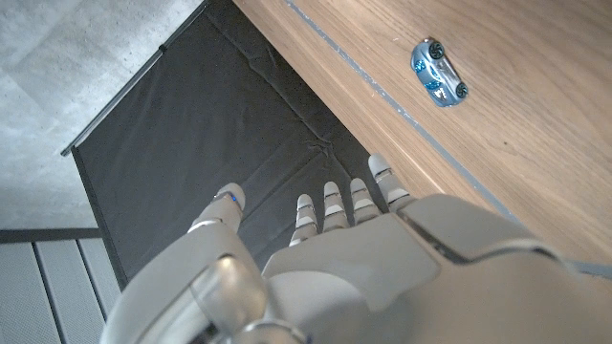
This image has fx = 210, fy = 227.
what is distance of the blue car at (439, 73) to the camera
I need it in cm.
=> 21.9 cm
